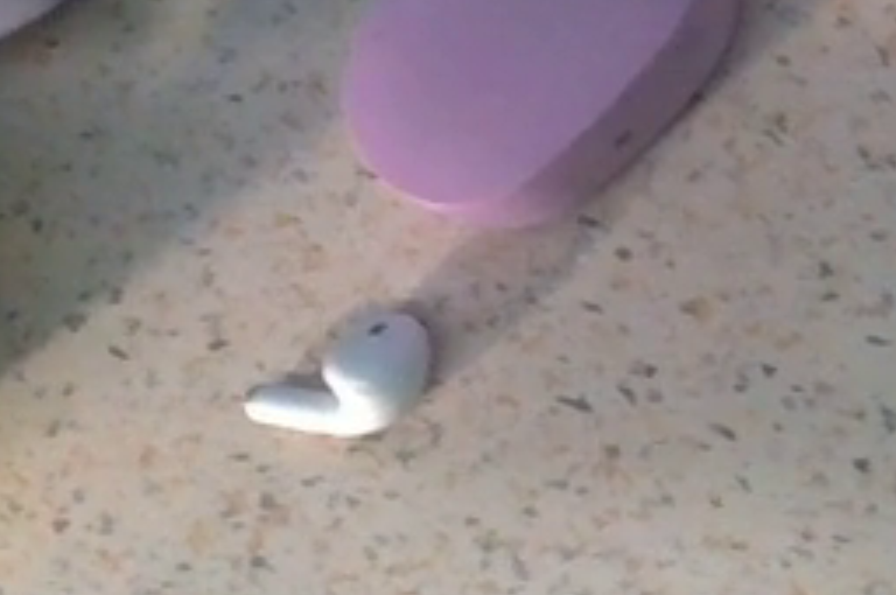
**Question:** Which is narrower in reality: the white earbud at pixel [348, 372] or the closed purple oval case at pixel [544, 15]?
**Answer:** The white earbud

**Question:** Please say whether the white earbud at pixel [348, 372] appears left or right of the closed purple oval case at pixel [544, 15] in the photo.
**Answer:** Left

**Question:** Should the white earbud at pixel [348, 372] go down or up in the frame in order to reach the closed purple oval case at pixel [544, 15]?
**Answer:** Up

